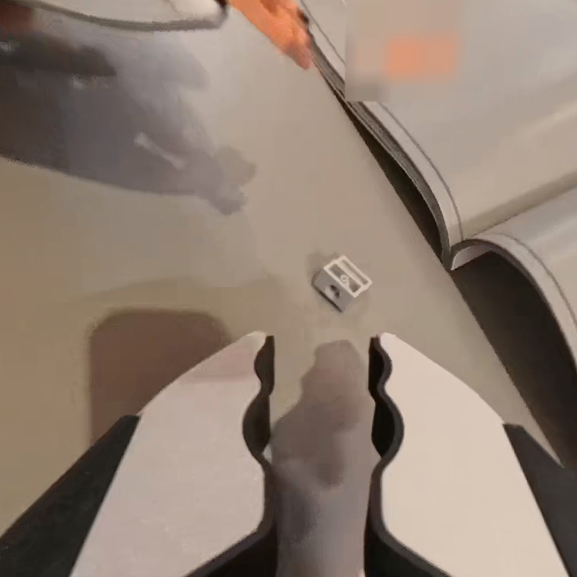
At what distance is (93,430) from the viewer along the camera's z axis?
0.522 ft

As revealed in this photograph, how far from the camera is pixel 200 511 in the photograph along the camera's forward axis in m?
0.071

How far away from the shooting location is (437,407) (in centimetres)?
9.4

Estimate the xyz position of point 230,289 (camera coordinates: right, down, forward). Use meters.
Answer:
(-0.021, 0.003, 0.182)

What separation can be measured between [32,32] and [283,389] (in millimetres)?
175

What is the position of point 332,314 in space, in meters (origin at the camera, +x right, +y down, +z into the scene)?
(0.018, 0.013, 0.181)

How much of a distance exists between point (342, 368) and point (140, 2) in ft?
0.396

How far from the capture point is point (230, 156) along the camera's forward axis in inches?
8.01

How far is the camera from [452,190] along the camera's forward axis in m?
0.183

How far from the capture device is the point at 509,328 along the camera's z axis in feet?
0.603

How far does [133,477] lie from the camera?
0.256 feet

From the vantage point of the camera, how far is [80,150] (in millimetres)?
199
